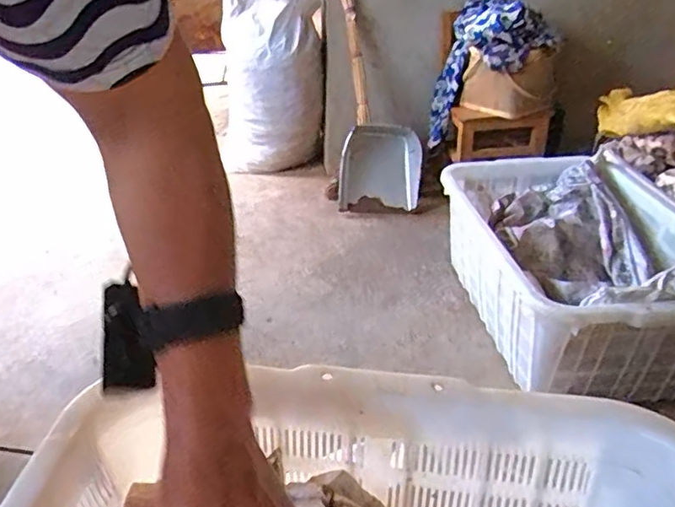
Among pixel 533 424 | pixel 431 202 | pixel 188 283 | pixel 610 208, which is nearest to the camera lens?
pixel 188 283

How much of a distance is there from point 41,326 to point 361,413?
46.27 inches

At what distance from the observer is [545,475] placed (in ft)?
1.422

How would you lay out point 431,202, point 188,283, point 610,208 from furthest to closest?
1. point 431,202
2. point 610,208
3. point 188,283

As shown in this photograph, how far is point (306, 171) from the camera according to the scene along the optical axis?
2.105 metres

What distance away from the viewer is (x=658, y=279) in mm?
1092

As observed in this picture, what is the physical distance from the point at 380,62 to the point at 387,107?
145mm

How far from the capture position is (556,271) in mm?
1232

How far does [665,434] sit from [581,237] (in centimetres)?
100.3

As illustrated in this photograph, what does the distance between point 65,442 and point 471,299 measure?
114.7cm

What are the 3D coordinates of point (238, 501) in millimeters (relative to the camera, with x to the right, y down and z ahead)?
(-54, 132, 306)

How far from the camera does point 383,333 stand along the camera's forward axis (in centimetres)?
134.9

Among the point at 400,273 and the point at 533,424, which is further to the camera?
the point at 400,273

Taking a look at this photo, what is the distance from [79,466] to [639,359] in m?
0.978

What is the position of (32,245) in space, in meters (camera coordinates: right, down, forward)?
(-0.905, -0.023, 1.629)

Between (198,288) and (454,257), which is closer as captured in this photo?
(198,288)

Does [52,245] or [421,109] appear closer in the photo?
[52,245]

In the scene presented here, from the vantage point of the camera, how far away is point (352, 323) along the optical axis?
4.509 feet

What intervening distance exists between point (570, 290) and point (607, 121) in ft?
2.110

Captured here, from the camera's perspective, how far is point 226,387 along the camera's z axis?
330 millimetres

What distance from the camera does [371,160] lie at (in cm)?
183.9

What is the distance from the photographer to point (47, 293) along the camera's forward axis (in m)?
1.436

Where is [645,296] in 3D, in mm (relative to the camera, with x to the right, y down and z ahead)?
(522, 72, 1011)
